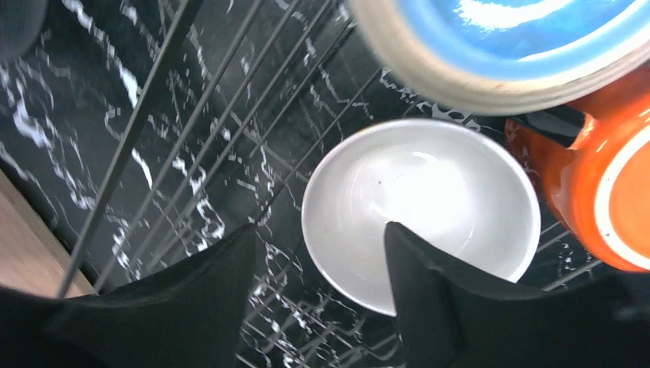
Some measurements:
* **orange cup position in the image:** (590,199)
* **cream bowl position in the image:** (429,185)
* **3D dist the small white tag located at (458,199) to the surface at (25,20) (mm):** No small white tag in this image.
